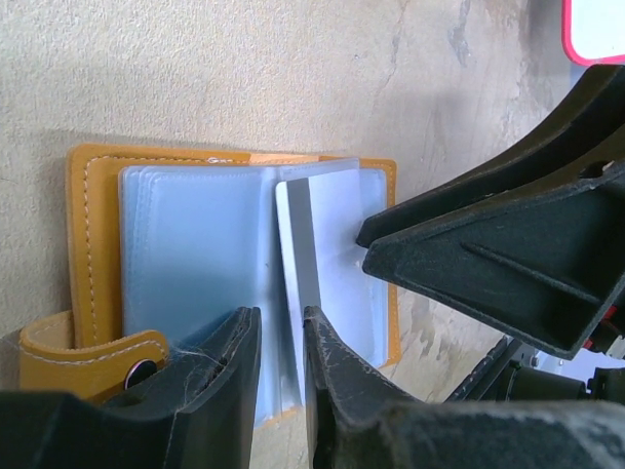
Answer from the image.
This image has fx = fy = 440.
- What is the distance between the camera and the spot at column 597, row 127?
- 17.1 cm
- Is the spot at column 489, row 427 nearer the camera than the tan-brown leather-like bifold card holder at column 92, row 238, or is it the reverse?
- the spot at column 489, row 427
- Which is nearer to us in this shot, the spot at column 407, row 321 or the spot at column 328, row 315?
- the spot at column 328, row 315
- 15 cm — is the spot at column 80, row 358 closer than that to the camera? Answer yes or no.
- yes
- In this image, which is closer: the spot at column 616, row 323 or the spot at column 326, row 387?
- the spot at column 326, row 387
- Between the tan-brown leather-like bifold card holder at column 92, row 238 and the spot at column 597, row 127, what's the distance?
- 18.0 cm
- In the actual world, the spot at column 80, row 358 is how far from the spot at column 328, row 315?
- 10.3 cm
